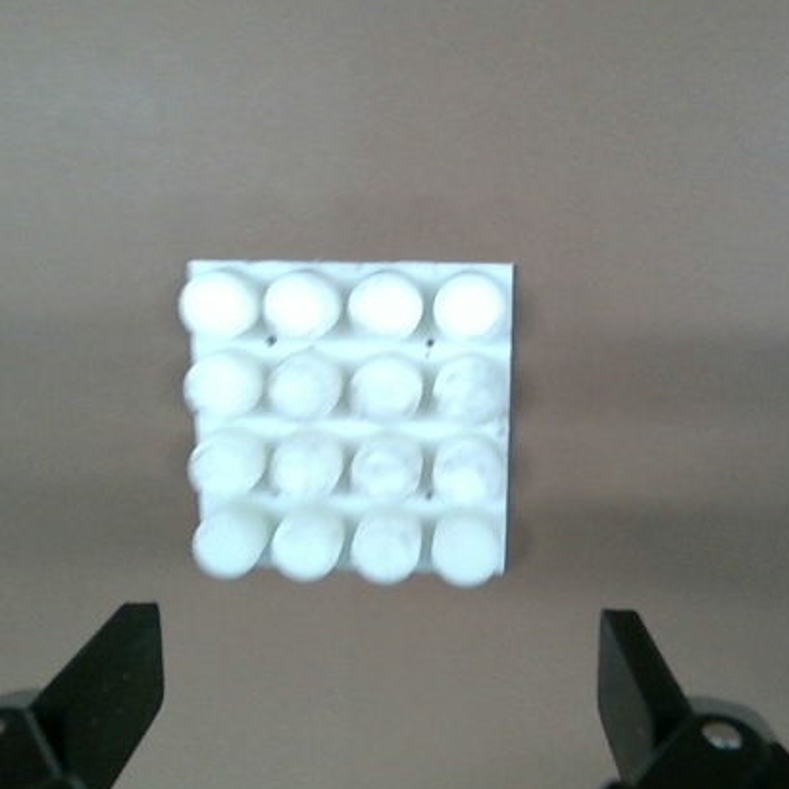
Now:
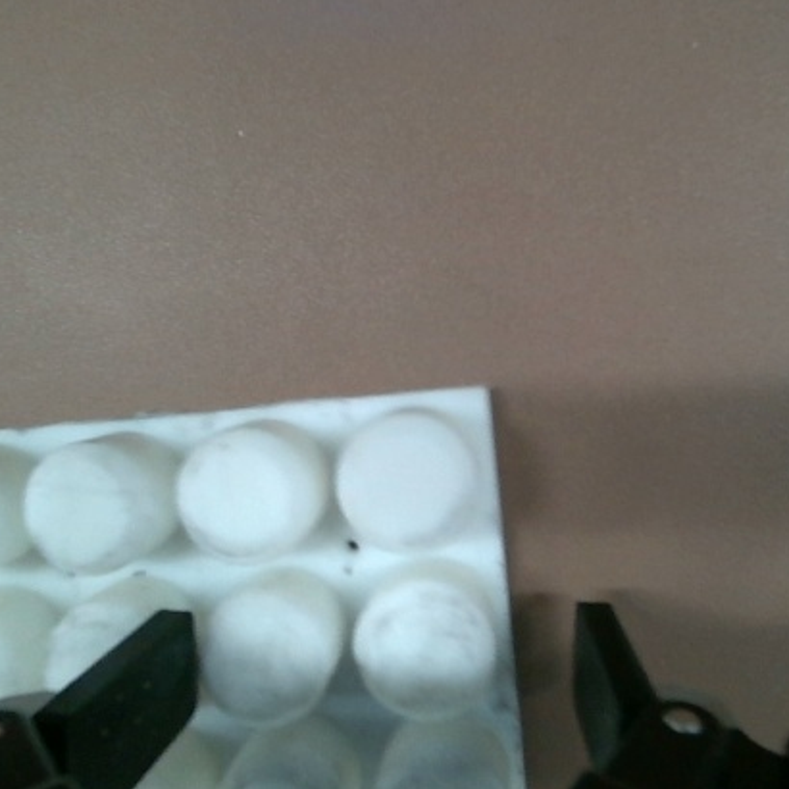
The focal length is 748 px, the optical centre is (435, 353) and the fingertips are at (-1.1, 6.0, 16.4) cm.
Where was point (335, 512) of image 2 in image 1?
[426, 322]
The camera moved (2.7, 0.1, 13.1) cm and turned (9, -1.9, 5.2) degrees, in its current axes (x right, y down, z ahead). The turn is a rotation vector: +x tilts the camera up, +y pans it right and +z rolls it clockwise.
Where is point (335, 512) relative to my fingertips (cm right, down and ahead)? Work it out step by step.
Match in image 1: (426, 322)
Lens distortion: small
Corrected for the turn = (426, 322) rotated by (-9, 1.9, -5.2) degrees = (453, 440)
Shift in x = 453 - 335 = 118 px
Pixels from centre = 453 - 435 = 18 px
Depth = (focal length * move right - pixels from centre * move ahead) / shift = (748 * 2.7 - 18 * 13.1) / 118 = (2019.6 - 235.8) / 118 = 1783.8 / 118 = 15.1 cm
Right of the camera = (x - centre x) * depth / focal length = (335 - 435) * 15.1 / 748 = -2.0 cm
Down from the camera = (y - centre y) * depth / focal length = (512 - 353) * 15.1 / 748 = 3.2 cm
From the fingertips = (right, down, depth) - fingertips = (-2.0, 3.2, 15.1) - (-1.1, 6.0, 16.4) = (-0.9, -2.8, -1.3) cm
Is that point where the fingertips would close? no
